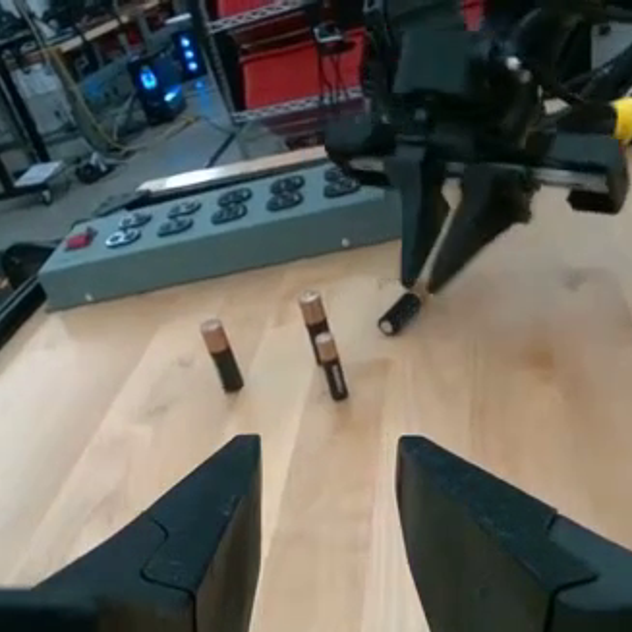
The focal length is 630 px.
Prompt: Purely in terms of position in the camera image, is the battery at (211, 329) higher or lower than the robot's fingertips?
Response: higher

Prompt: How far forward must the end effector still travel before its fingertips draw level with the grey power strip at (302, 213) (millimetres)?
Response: roughly 445 mm

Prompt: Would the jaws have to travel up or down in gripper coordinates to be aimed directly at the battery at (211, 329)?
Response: down

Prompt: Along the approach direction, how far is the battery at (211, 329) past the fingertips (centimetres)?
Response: roughly 28 cm

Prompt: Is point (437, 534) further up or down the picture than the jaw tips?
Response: down

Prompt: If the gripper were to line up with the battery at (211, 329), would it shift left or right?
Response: left

